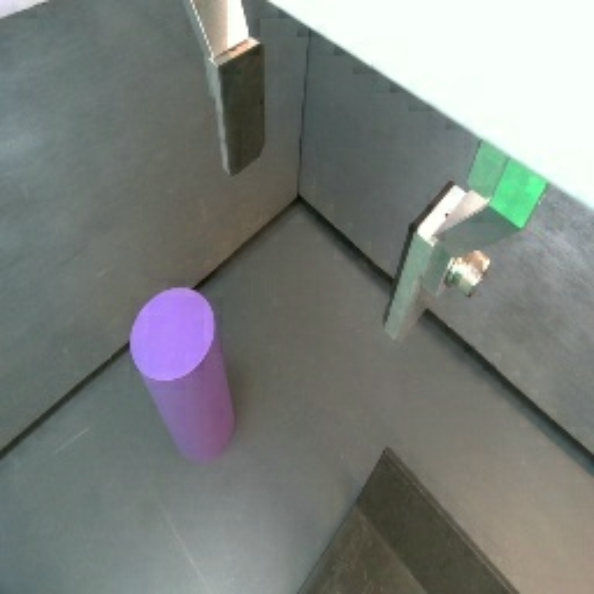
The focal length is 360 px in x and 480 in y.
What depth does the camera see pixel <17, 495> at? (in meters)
0.268 meters
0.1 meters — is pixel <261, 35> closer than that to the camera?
Nope
